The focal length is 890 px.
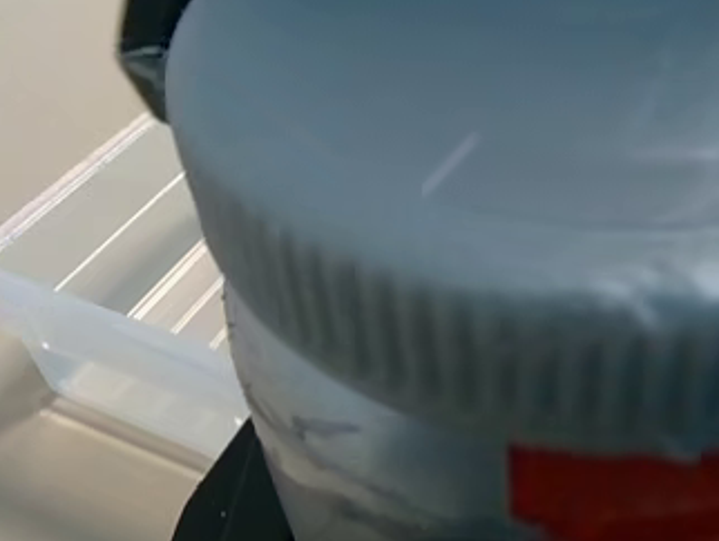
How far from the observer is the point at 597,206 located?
5.1 centimetres

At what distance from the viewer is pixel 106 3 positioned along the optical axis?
430 millimetres

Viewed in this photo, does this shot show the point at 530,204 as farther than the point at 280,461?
No

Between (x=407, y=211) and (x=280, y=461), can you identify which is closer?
(x=407, y=211)

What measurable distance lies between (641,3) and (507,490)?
37 mm

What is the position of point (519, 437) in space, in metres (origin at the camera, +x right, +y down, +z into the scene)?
(0.010, 0.011, 0.055)

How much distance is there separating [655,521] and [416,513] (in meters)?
0.02

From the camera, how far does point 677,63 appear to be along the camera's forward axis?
0.06m

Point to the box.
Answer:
(130, 298)

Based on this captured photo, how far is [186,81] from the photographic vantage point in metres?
0.07

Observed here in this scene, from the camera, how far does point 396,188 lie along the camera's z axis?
0.05 metres

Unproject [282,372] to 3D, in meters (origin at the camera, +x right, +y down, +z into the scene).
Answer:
(-0.005, 0.007, 0.065)

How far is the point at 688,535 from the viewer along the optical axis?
0.06 metres

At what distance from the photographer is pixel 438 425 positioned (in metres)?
0.06

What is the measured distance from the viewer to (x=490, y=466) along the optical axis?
5.8cm
